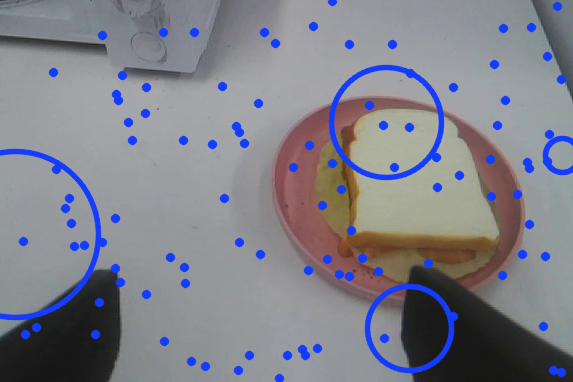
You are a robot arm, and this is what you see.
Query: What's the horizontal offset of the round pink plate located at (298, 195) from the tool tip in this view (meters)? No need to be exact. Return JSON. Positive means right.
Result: {"right_m": 0.04}
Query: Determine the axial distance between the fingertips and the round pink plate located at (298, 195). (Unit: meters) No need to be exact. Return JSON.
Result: {"result_m": 0.30}
